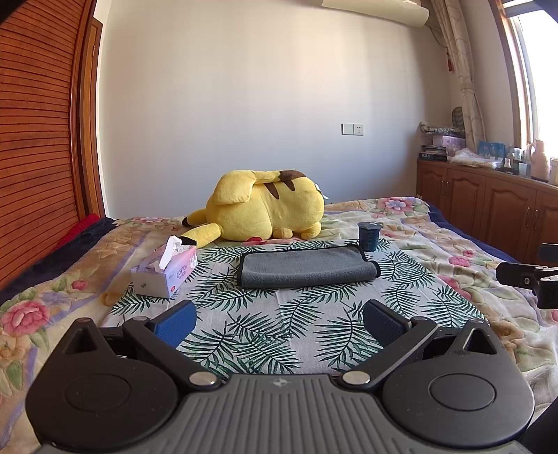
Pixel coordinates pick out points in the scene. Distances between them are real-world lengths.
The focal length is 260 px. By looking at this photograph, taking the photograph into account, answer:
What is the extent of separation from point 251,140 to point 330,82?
703 mm

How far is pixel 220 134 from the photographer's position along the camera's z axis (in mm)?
1594

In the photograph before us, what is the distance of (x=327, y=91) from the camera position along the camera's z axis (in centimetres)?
156.3

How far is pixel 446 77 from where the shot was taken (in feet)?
5.046

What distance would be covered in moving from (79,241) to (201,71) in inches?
54.85

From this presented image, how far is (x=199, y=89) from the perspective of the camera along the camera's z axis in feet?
4.812

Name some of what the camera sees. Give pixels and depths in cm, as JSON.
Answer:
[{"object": "cup", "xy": [368, 235], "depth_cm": 63.4}, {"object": "leaf-print cloth", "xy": [279, 314], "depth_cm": 40.4}, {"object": "towel", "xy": [307, 268], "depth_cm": 53.9}, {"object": "tissue box", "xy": [165, 270], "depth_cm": 43.7}, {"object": "bed", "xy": [435, 244], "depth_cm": 72.1}, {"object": "plush toy", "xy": [262, 206], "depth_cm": 77.8}]

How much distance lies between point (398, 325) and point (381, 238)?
2.259 ft

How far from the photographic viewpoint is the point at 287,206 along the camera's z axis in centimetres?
79.2

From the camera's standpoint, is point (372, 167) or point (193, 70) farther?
point (372, 167)

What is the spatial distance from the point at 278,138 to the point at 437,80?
1.463 m

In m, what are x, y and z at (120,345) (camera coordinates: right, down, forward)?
(-0.061, 0.039, 0.079)

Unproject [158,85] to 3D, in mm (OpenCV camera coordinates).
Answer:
(-857, -1083, 1409)

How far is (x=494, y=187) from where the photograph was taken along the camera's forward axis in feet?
3.431

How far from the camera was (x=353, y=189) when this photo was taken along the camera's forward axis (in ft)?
5.980

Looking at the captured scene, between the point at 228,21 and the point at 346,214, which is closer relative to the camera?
the point at 346,214

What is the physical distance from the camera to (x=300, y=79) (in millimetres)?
1517
